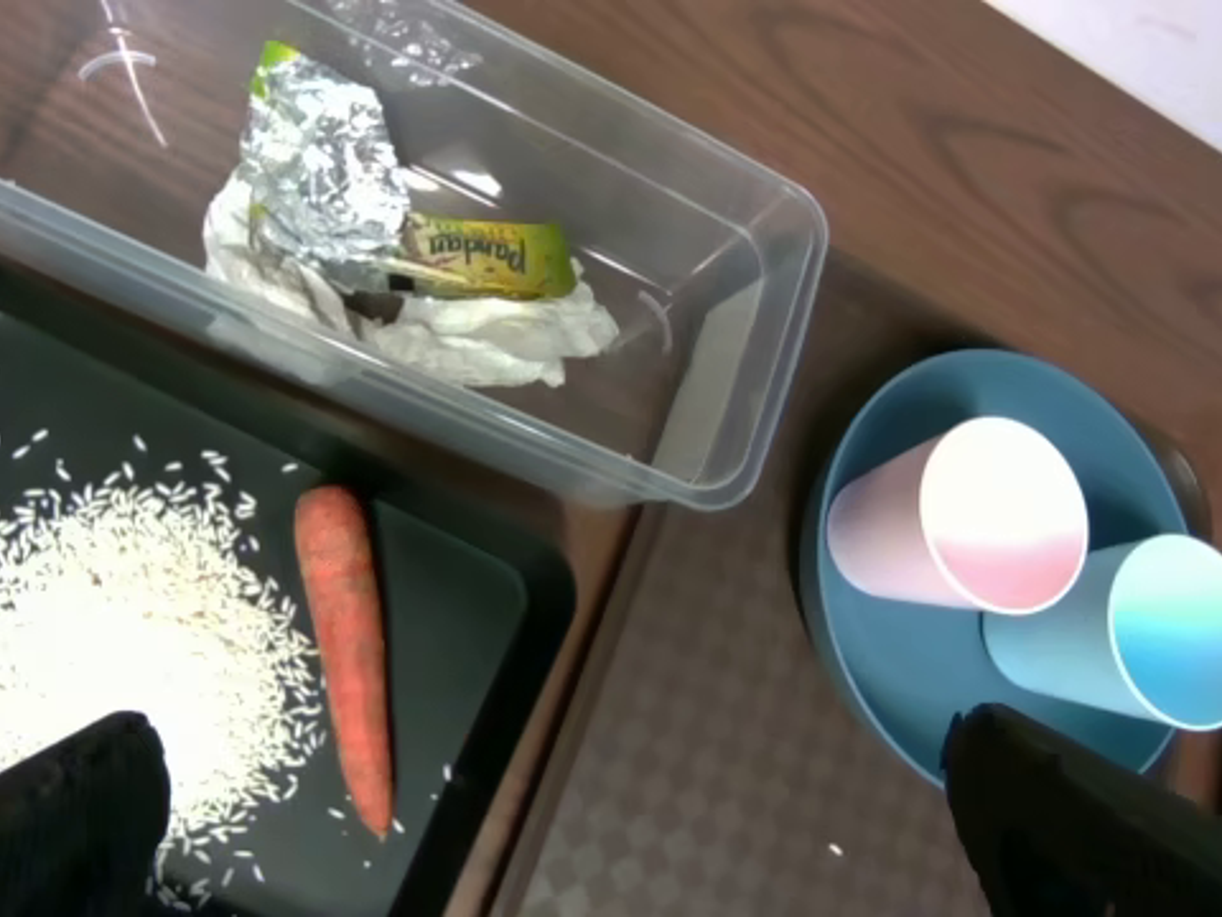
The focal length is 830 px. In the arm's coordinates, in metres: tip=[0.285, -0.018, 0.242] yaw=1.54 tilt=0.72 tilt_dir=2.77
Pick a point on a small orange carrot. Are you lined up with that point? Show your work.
Small orange carrot: pixel (332, 533)
Going straight down, the gripper lands at: (376, 674)
Offset right in the image ≈ -0.020 m
Offset up in the image ≈ 0.051 m
Image right, in the arm's axes = (cos(yaw), sin(yaw)) = (cos(1.54), sin(1.54)) = (0.031, 1.000)
Image up, in the arm's axes = (-sin(yaw), cos(yaw)) = (-1.000, 0.031)
Move = offset right × image right + offset up × image up = -0.020 × (0.031, 1.000) + 0.051 × (-1.000, 0.031) = (-0.052, -0.018) m
Goal = tip + move = (0.285, -0.018) + (-0.052, -0.018) = (0.233, -0.036) m
Length of the move = √((-0.052)² + (-0.018)²) = 0.055 m
Lined up (within 0.02 m)? 0.055 ≥ 0.02, so no
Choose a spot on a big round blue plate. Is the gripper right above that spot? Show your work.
Big round blue plate: pixel (905, 650)
Going straight down, the gripper lands at: (376, 674)
Offset right in the image ≈ 0.244 m
Offset up in the image ≈ 0.010 m
Image right, in the arm's axes = (cos(yaw), sin(yaw)) = (cos(1.54), sin(1.54)) = (0.031, 1.000)
Image up, in the arm's axes = (-sin(yaw), cos(yaw)) = (-1.000, 0.031)
Move = offset right × image right + offset up × image up = 0.244 × (0.031, 1.000) + 0.010 × (-1.000, 0.031) = (-0.002, 0.244) m
Goal = tip + move = (0.285, -0.018) + (-0.002, 0.244) = (0.283, 0.226) m
Length of the move = √((-0.002)² + 0.244²) = 0.244 m
Lined up (within 0.02 m)? 0.244 ≥ 0.02, so no
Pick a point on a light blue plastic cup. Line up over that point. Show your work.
Light blue plastic cup: pixel (1169, 653)
Going straight down, the gripper lands at: (376, 674)
Offset right in the image ≈ 0.329 m
Offset up in the image ≈ 0.009 m
Image right, in the arm's axes = (cos(yaw), sin(yaw)) = (cos(1.54), sin(1.54)) = (0.031, 1.000)
Image up, in the arm's axes = (-sin(yaw), cos(yaw)) = (-1.000, 0.031)
Move = offset right × image right + offset up × image up = 0.329 × (0.031, 1.000) + 0.009 × (-1.000, 0.031) = (0.001, 0.329) m
Goal = tip + move = (0.285, -0.018) + (0.001, 0.329) = (0.286, 0.311) m
Length of the move = √(0.001² + 0.329²) = 0.329 m
Already lined up (within 0.02 m)? 0.329 ≥ 0.02, so no
